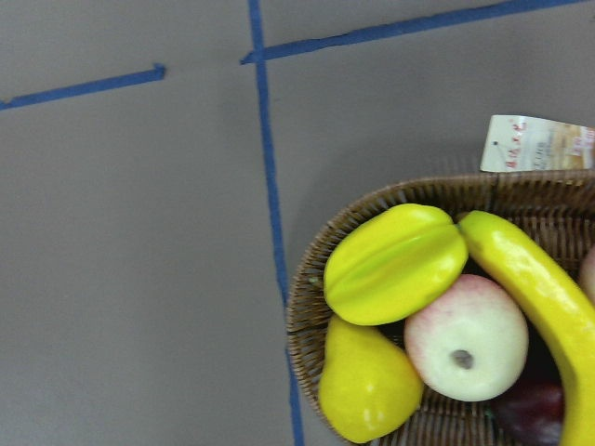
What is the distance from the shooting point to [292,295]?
332 mm

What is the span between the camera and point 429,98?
32.7 cm

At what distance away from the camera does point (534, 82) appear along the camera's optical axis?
12.13 inches

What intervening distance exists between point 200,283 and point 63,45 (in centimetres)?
25.5

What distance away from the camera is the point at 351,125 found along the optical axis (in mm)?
344

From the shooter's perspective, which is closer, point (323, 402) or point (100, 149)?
point (323, 402)

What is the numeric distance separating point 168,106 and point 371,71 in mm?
178

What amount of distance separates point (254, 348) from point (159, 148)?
7.97 inches

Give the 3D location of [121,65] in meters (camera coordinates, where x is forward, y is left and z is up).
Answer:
(0.387, 0.160, 0.141)

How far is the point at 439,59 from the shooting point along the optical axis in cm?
32.2

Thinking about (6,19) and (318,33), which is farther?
(6,19)

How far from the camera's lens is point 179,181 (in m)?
0.39

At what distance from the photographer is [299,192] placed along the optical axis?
36.3 centimetres

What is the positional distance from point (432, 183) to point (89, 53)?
1.069ft

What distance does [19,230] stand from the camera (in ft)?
1.45

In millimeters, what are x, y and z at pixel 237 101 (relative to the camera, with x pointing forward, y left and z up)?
(365, 52, 102)

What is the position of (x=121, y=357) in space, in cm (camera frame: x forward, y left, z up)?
(43.4, 17.9, -13.7)

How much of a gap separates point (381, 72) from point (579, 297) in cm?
20.7

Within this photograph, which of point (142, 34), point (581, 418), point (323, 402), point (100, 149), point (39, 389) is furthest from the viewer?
point (39, 389)

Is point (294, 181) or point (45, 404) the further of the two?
point (45, 404)

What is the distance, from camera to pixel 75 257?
1.410 ft

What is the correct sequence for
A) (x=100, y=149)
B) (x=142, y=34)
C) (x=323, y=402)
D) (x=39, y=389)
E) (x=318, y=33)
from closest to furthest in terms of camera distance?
(x=323, y=402), (x=318, y=33), (x=142, y=34), (x=100, y=149), (x=39, y=389)

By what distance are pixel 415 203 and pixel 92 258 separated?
1.032 feet
